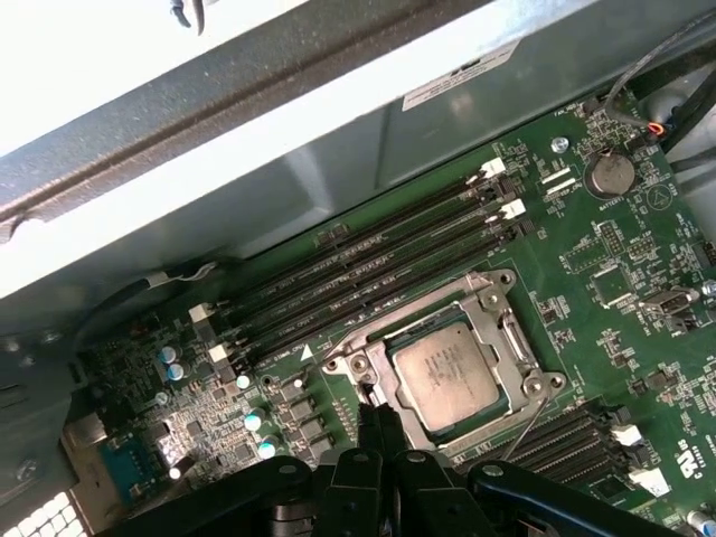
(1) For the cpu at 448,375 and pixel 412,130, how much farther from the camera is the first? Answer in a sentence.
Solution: In this image, the cpu at 448,375 is behind pixel 412,130 by roughly 7.2 cm.
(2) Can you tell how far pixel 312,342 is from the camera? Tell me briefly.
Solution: The camera sees pixel 312,342 at a depth of 21.9 cm.
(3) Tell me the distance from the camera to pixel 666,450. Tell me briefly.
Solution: The camera sees pixel 666,450 at a depth of 21.7 cm.
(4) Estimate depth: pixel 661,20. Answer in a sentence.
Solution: The distance from the camera to pixel 661,20 comes out to 15.4 cm.
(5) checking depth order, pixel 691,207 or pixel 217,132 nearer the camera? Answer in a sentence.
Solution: Looking at pixel 691,207 and pixel 217,132, the camera sits closer to pixel 217,132.
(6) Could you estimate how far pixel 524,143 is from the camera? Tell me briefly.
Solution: In camera coordinates, pixel 524,143 has a depth of 21.7 cm.
